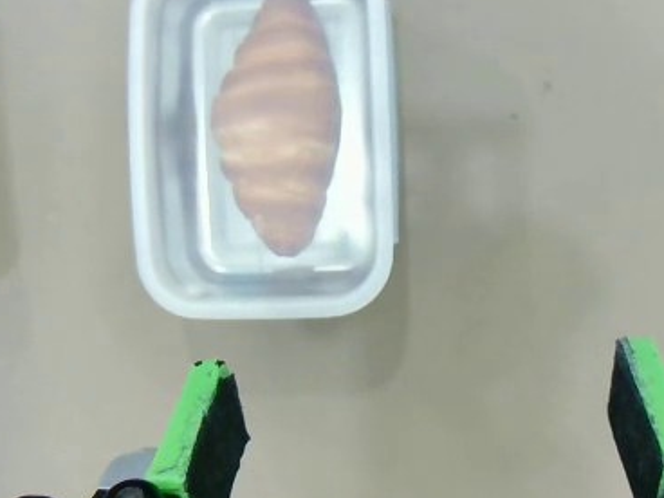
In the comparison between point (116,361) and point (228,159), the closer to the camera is point (228,159).
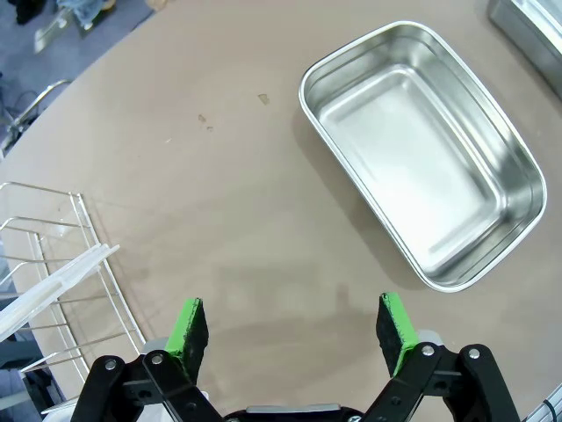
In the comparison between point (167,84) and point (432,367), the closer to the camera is point (432,367).
